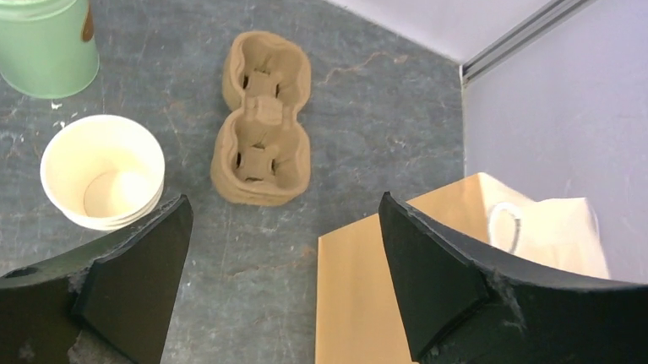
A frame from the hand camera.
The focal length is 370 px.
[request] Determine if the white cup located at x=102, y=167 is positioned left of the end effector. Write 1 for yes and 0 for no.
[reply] 1
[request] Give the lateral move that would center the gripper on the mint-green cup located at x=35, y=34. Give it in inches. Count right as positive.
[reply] -9.0
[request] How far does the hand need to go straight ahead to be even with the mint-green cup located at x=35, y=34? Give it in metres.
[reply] 0.218
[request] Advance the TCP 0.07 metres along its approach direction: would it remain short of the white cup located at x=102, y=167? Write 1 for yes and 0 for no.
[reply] 1
